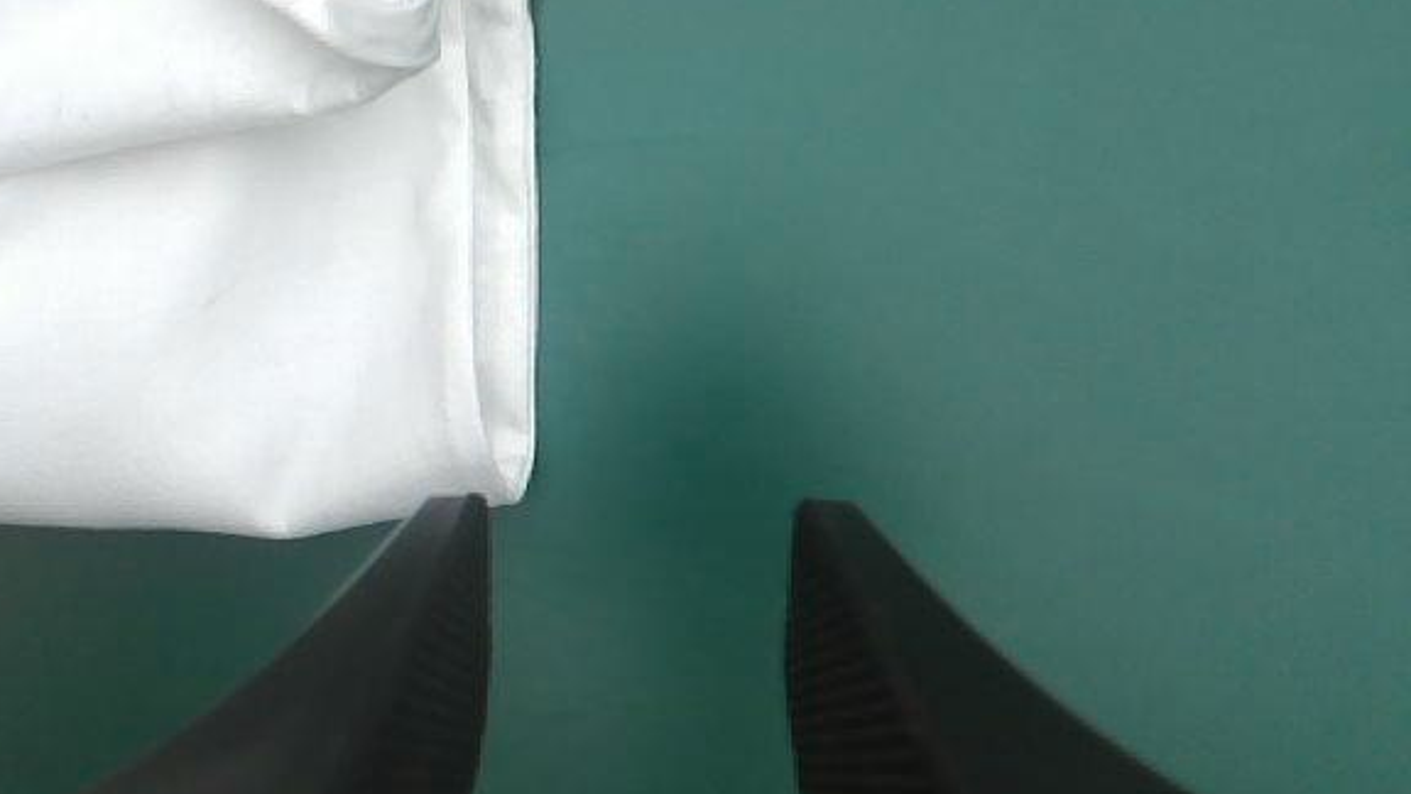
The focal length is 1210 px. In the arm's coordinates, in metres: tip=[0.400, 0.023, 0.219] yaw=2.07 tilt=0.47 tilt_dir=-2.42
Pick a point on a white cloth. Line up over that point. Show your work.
White cloth: at (189, 91)
Spot straight below the gripper: (698, 478)
Offset right in the picture ≈ -0.095 m
Offset up in the picture ≈ 0.074 m
Picture right, in the arm's axes = (cos(yaw), sin(yaw)) = (cos(2.07), sin(2.07)) = (-0.479, 0.878)
Picture up, in the arm's axes = (-sin(yaw), cos(yaw)) = (-0.878, -0.479)
Move = offset right * picture right + offset up * picture up = -0.095 * (-0.479, 0.878) + 0.074 * (-0.878, -0.479) = (-0.019, -0.119) m
Target = tip + move = (0.400, 0.023) + (-0.019, -0.119) = (0.381, -0.096) m
Distance to move = sqrt((-0.019)^2 + (-0.119)^2) = 0.121 m
Lined up to begin with (within 0.02 m)? 0.121 >= 0.02, so no
